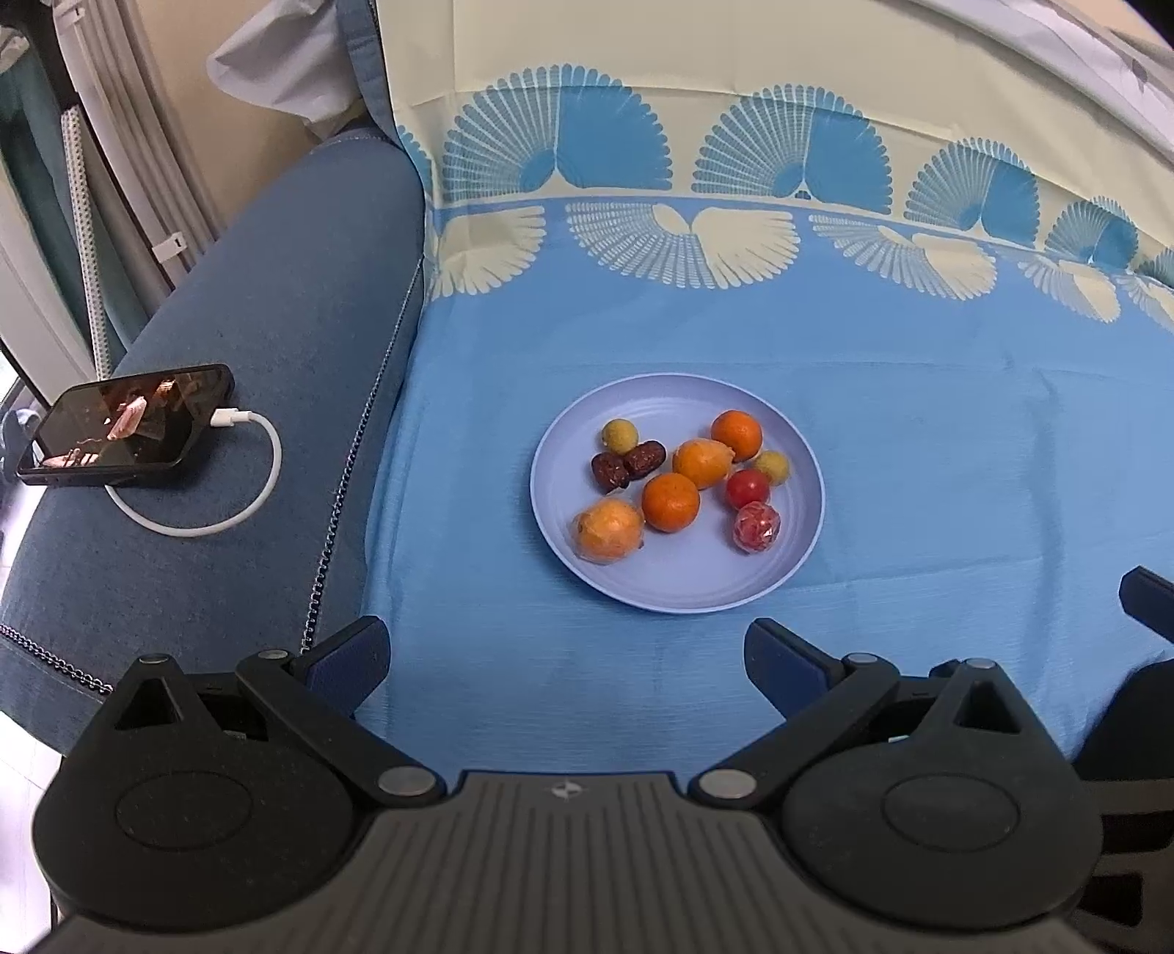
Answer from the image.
Query: Width across the plate, please. Measure in inches. Format: JSON
Result: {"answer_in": 7.8}
Query: I need the actual distance from the phone near 116,428 to the red fruit near 748,485, not the on-screen one. Measure in inches. Format: JSON
Result: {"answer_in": 15.2}
Query: Which is further into the scene, the phone or the red fruit near 748,485? Format: JSON
Result: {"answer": "red fruit"}
